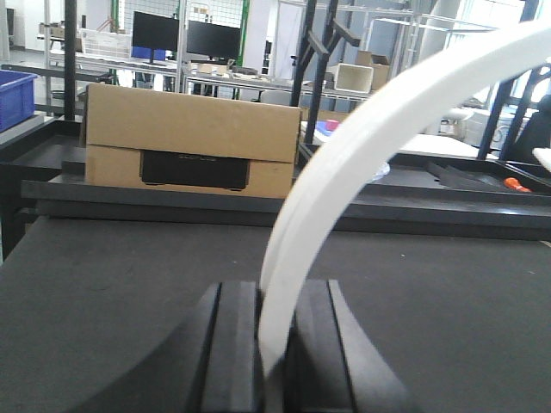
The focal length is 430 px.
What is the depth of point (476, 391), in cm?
61.1
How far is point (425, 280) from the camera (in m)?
0.901
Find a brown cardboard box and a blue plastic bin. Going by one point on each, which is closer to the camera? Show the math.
Brown cardboard box: pixel (133, 122), depth ≈ 89.4 cm
Blue plastic bin: pixel (15, 83), depth ≈ 147.6 cm
Compare the depths: 89.4 < 147.6
Closer: brown cardboard box
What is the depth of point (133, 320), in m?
0.649
